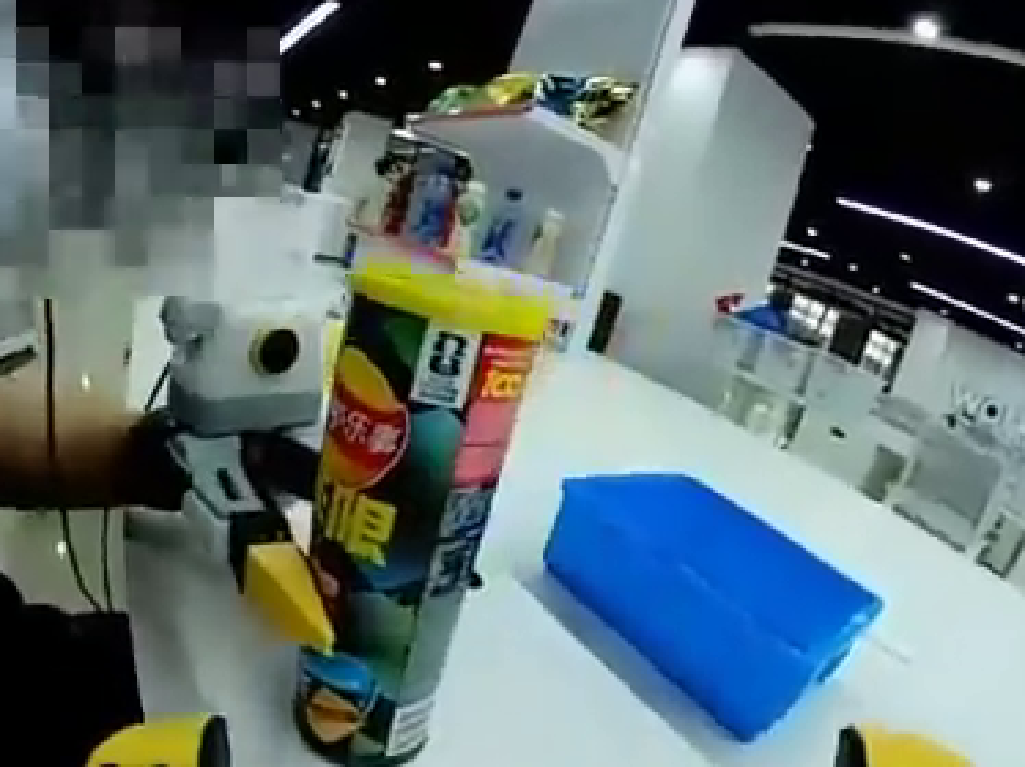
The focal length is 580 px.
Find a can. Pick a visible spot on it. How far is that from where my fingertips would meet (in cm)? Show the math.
Where the fingertips would meet: pixel (577, 688), depth ≈ 12.8 cm
Can: pixel (434, 365), depth ≈ 16.4 cm
Forward = object depth − fingertip depth = 16.4 − 12.8 = 3.6 cm
Right of the fingertips ≈ -3.8 cm
Down from the fingertips ≈ -8.0 cm
Straight-line distance = √(forward² + right² + down²) = √(3.6² + (-3.8)² + (-8.0)²) = 9.6 cm
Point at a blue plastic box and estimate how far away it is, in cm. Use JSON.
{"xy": [738, 614], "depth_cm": 31.7}
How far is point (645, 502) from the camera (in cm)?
50.1
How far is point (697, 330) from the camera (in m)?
3.134
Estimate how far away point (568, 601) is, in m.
0.420
